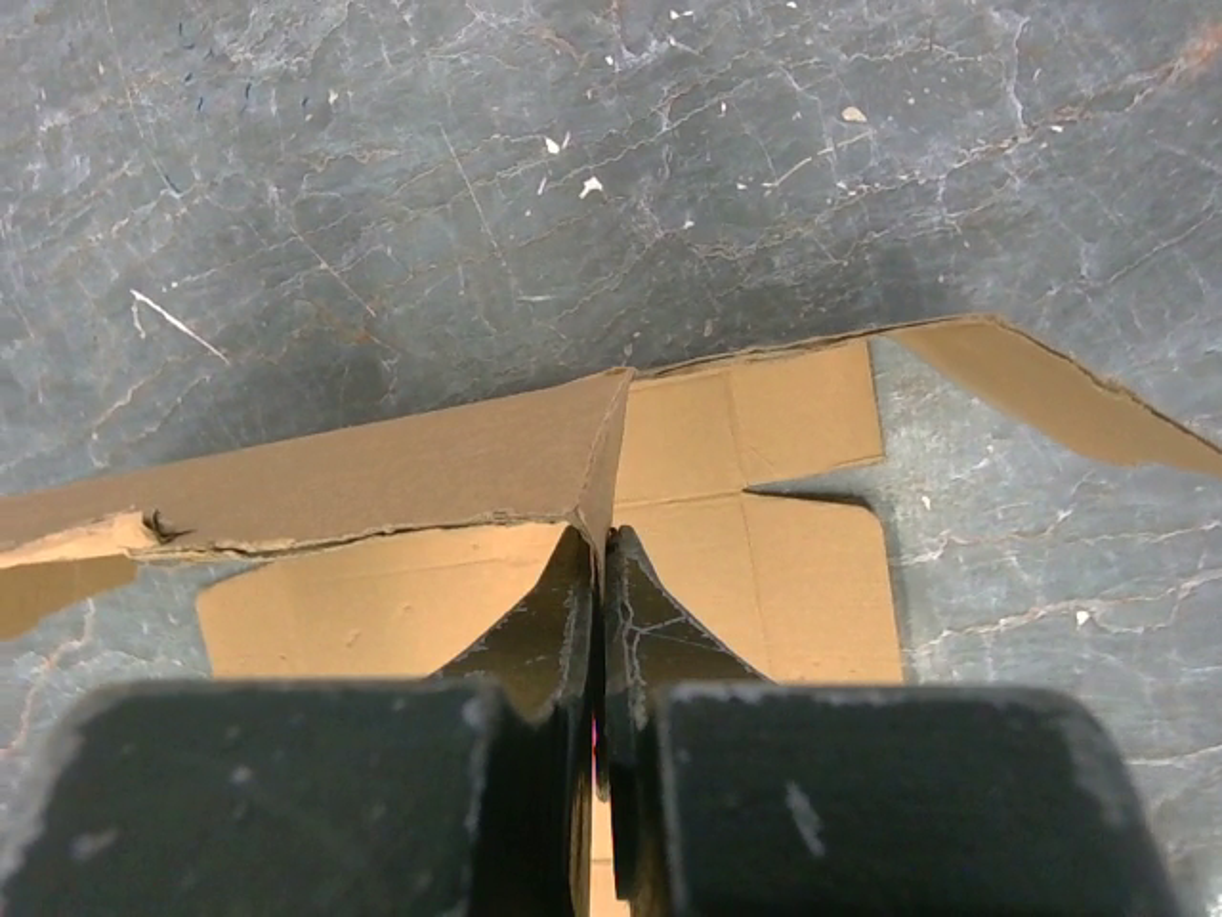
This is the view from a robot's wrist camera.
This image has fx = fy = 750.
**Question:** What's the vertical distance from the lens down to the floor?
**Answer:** 0.330 meters.

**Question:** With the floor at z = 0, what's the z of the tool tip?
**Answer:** 0.191 meters.

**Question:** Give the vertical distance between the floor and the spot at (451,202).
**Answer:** 0.000 meters.

